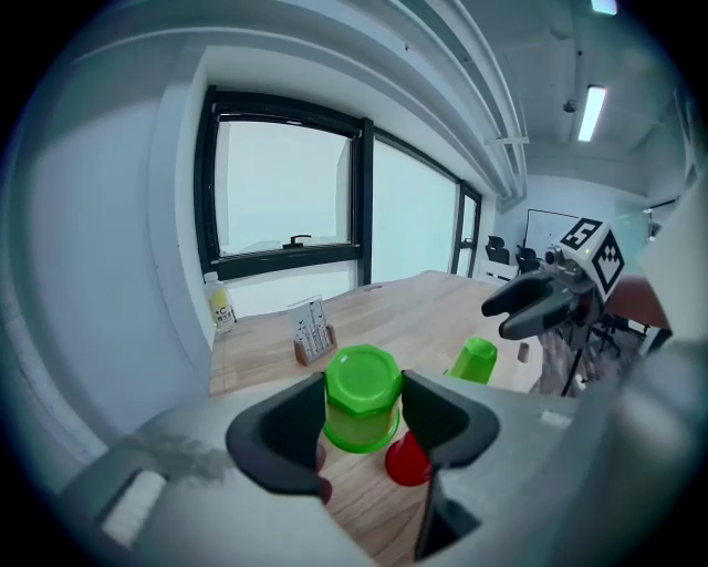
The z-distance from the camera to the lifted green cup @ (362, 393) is 84 mm.
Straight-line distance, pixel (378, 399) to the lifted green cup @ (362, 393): 10 mm.
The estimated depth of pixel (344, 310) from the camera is 621 mm.
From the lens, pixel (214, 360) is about 336 mm away.
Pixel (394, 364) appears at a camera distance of 98 mm.
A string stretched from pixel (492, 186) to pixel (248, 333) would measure 3226 mm.
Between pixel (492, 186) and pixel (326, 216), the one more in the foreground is pixel (326, 216).
